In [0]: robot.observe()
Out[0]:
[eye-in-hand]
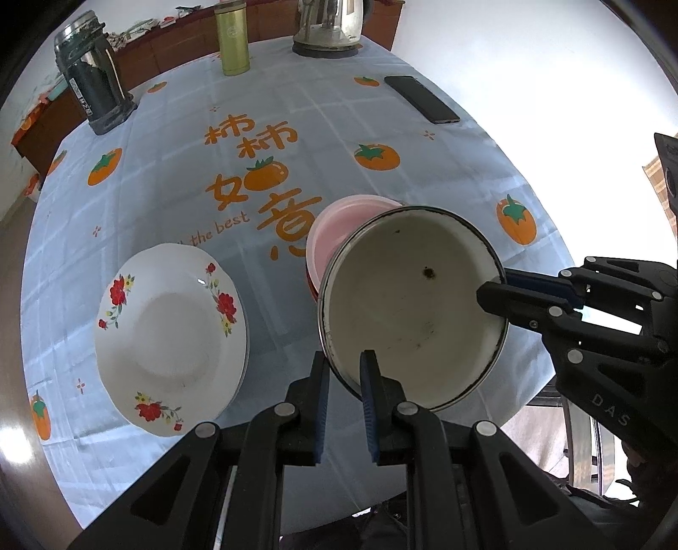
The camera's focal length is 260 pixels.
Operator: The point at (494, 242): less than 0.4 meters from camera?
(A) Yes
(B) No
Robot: (A) Yes
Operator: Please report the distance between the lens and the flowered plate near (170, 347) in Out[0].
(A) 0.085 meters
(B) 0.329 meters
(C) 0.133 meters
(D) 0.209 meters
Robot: (D) 0.209 meters
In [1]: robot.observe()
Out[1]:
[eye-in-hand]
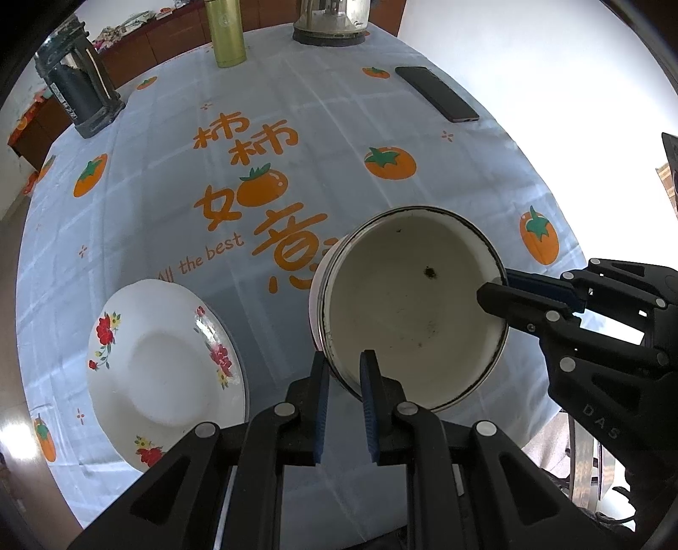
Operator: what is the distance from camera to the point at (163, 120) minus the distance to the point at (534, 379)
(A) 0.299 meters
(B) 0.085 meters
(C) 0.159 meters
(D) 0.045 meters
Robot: (D) 0.045 meters
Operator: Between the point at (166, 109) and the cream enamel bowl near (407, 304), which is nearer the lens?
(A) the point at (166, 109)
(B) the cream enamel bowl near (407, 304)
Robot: (B) the cream enamel bowl near (407, 304)
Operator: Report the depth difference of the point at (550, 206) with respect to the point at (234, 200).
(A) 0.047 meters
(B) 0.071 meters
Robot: (A) 0.047 meters
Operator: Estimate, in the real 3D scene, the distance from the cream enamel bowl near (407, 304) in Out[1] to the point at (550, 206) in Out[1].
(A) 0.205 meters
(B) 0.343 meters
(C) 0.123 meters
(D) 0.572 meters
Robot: (B) 0.343 meters
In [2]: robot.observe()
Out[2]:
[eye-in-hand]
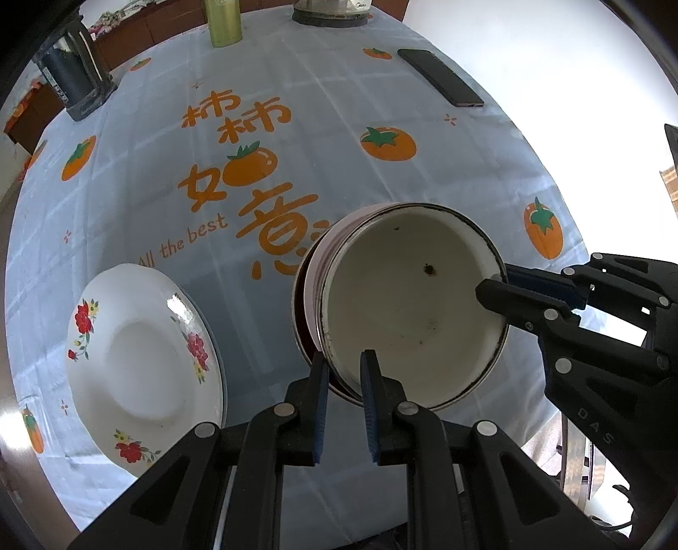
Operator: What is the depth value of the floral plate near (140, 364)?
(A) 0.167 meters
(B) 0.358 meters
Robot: (A) 0.167 meters
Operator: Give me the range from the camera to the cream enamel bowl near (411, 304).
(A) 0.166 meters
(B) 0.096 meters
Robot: (A) 0.166 meters
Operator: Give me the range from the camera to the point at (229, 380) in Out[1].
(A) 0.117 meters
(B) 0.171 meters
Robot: (B) 0.171 meters
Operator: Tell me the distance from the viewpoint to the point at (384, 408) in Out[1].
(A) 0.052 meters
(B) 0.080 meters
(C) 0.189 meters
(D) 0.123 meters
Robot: (B) 0.080 meters
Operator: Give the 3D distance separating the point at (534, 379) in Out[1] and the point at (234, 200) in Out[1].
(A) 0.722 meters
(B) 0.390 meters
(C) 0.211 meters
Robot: (B) 0.390 meters
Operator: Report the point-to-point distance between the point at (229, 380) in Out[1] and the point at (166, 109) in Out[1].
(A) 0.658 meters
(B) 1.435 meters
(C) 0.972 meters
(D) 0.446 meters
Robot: (D) 0.446 meters
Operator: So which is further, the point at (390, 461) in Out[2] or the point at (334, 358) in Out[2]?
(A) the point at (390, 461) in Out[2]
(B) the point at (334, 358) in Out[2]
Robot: (B) the point at (334, 358) in Out[2]
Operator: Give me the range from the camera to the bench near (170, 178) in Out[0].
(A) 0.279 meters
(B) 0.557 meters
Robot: (A) 0.279 meters
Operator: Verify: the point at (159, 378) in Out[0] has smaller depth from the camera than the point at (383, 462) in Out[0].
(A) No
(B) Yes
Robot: (A) No
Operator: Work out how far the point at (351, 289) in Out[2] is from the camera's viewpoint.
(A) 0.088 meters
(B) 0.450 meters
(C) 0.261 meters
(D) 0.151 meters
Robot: (D) 0.151 meters
